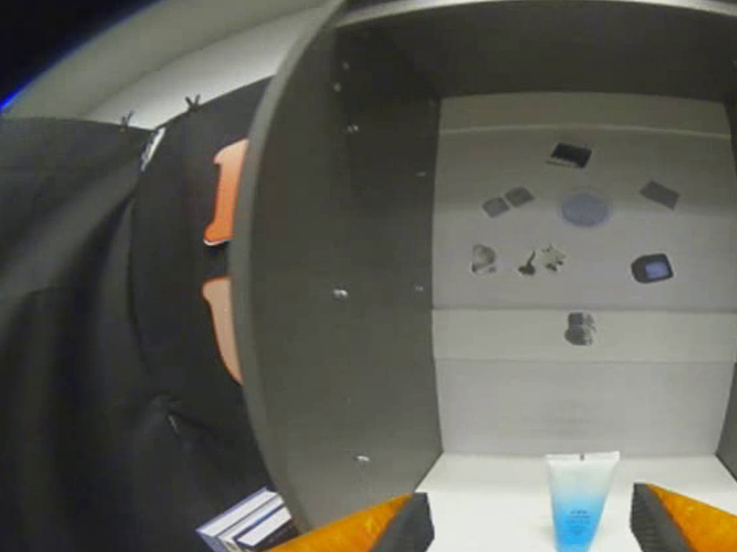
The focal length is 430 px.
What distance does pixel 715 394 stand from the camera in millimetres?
376

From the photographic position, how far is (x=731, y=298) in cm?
37.3

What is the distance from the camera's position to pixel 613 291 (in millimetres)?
446

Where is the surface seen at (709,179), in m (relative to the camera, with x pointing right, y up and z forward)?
(0.383, 0.157, 0.388)

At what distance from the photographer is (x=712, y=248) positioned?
38.8 cm

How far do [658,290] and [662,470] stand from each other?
25.7 centimetres

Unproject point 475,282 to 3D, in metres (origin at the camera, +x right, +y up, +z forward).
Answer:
(0.131, -0.009, 0.523)

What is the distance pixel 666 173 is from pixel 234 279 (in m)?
0.475

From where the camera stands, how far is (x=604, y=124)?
45.1 centimetres

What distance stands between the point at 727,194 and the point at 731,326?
0.624 feet

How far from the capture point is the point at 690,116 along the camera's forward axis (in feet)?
1.304

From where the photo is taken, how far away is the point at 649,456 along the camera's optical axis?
16.26 inches

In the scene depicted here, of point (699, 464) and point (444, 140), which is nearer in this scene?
point (699, 464)

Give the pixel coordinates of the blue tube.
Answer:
[582, 501]

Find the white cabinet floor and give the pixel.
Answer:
(492,532)

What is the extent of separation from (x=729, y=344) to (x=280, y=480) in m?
0.501

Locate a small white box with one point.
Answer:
(245, 523)

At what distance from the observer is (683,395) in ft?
1.303
